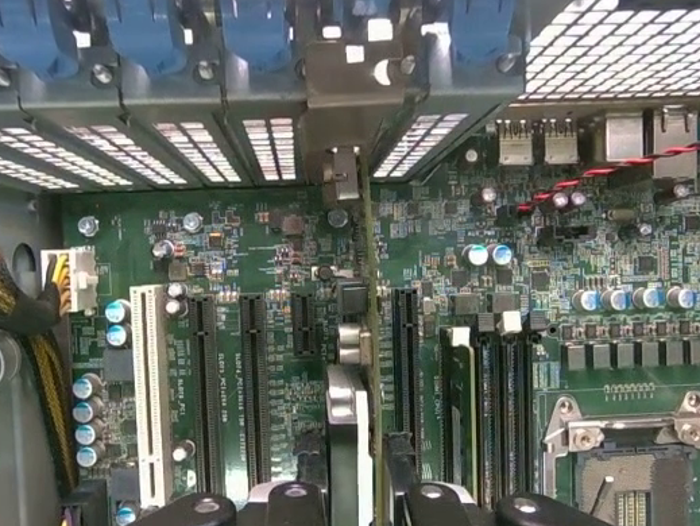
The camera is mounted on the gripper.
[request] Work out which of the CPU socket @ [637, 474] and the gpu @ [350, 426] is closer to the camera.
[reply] gpu
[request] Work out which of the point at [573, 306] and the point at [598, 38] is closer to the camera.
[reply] point at [598, 38]
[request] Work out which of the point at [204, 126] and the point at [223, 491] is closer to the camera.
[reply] point at [204, 126]
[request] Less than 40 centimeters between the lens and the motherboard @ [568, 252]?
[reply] yes
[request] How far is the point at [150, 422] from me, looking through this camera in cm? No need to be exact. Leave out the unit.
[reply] 20
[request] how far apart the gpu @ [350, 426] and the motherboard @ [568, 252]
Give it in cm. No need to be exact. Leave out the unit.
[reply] 14
